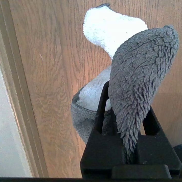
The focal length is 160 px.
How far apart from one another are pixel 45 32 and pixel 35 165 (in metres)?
0.424

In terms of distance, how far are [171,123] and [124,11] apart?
0.368 metres

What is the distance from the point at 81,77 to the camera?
1.574 ft

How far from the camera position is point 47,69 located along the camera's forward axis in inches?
18.98

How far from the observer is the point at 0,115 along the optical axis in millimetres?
420

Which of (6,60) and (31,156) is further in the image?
(31,156)

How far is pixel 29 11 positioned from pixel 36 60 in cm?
12.5

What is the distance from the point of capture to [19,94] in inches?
18.65

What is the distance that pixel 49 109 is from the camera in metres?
0.534

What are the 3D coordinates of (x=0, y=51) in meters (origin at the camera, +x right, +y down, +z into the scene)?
(-0.208, -0.092, 0.402)

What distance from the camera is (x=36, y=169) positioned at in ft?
1.870

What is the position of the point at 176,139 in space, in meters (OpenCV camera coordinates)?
(0.291, 0.167, 0.532)

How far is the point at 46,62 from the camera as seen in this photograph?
475 millimetres

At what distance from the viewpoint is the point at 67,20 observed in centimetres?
42.4

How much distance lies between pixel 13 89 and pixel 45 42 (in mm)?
149

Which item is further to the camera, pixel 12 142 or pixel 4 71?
pixel 12 142

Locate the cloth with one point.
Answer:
[140, 70]
